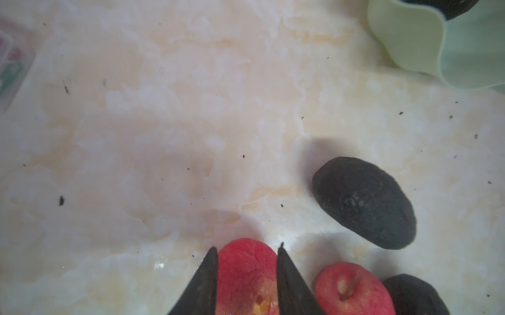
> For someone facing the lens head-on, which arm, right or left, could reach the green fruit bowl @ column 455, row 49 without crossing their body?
left
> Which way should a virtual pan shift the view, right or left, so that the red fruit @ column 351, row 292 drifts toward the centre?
right
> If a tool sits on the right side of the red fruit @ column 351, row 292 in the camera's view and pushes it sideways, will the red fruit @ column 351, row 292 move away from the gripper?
no
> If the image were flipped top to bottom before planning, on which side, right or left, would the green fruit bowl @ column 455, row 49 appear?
right
